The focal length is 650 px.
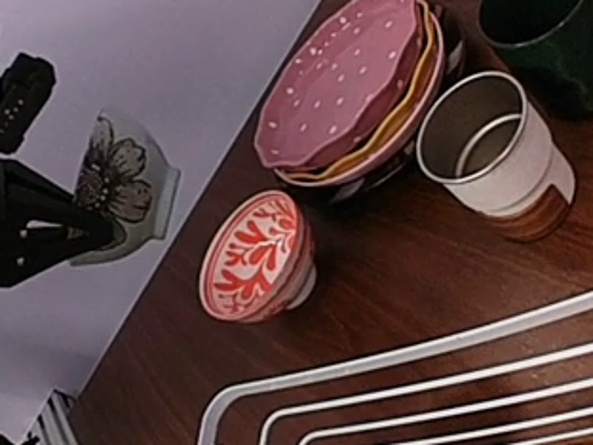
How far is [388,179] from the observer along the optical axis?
529mm

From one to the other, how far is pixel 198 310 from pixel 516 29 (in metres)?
0.402

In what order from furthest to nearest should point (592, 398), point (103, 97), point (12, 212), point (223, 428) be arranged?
point (103, 97)
point (223, 428)
point (12, 212)
point (592, 398)

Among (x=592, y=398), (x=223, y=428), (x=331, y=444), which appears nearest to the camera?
(x=592, y=398)

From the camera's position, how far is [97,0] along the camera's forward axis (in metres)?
0.700

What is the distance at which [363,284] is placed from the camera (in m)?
0.491

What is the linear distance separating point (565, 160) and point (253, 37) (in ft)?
1.707

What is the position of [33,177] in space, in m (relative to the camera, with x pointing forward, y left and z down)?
(0.377, 0.163, -0.028)

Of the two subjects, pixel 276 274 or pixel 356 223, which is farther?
pixel 356 223

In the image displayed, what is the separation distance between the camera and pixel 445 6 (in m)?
0.584

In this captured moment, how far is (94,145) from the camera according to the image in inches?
15.66

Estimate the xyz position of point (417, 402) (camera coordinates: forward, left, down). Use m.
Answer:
(0.401, -0.079, 0.114)

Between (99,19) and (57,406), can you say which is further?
(57,406)

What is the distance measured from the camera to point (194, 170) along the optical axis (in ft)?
2.659

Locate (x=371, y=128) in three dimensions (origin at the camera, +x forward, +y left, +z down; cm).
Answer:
(48.4, -5.7, -7.1)

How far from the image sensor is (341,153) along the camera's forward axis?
0.495 meters

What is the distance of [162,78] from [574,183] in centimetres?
52.7

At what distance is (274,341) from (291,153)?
6.35 inches

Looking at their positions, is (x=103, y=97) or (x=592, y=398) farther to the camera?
(x=103, y=97)

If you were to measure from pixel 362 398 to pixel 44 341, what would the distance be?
0.538m

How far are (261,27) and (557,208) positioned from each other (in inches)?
21.27

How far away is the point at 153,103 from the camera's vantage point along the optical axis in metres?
0.763

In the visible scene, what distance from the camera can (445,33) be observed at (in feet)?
1.717
